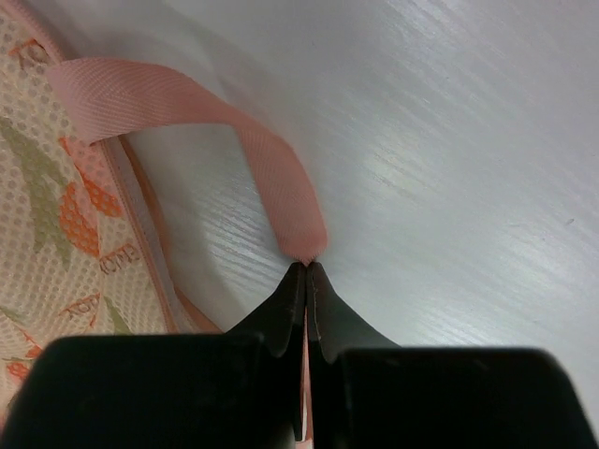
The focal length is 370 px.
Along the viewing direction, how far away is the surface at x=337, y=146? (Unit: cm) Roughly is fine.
about 12cm
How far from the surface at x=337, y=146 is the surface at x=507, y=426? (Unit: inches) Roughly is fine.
about 4in
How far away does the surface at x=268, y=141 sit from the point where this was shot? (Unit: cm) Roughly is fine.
about 12cm
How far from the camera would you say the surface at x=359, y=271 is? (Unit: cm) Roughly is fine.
about 15cm
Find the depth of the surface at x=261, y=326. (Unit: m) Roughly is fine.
about 0.08m
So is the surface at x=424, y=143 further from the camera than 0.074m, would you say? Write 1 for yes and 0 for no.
1
